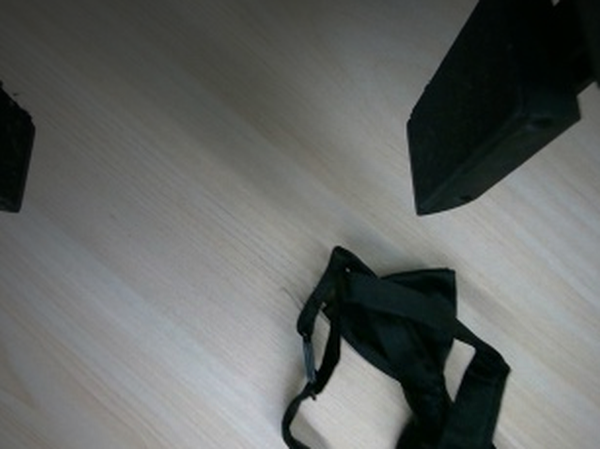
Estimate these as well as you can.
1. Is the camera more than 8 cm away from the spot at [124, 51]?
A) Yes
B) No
A) Yes
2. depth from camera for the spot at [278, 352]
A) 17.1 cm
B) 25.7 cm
A) 17.1 cm
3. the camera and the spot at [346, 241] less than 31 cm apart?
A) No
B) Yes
B) Yes
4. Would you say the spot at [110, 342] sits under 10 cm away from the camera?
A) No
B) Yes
A) No
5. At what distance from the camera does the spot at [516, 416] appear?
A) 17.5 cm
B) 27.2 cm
A) 17.5 cm
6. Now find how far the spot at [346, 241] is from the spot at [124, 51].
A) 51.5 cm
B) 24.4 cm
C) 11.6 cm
C) 11.6 cm
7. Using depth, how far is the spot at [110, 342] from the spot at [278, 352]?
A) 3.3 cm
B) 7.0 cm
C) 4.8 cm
B) 7.0 cm
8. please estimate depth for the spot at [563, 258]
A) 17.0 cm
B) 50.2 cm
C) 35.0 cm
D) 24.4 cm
A) 17.0 cm
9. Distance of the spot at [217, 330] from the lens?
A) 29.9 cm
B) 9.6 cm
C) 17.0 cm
C) 17.0 cm
